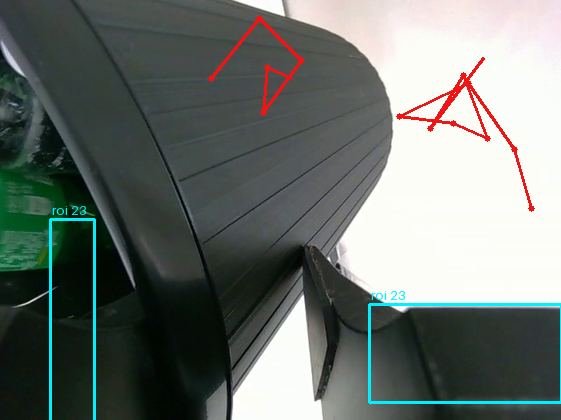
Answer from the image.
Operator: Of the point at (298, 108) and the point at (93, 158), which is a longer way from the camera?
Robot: The point at (298, 108).
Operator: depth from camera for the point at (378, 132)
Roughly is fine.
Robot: 24 cm.
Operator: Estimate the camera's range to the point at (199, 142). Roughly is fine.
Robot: 9 cm.
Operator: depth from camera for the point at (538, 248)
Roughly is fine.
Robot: 40 cm.
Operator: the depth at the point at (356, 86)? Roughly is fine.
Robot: 21 cm.
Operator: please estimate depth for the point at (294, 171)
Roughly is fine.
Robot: 13 cm.
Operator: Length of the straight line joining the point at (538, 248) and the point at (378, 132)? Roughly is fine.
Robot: 31 cm.
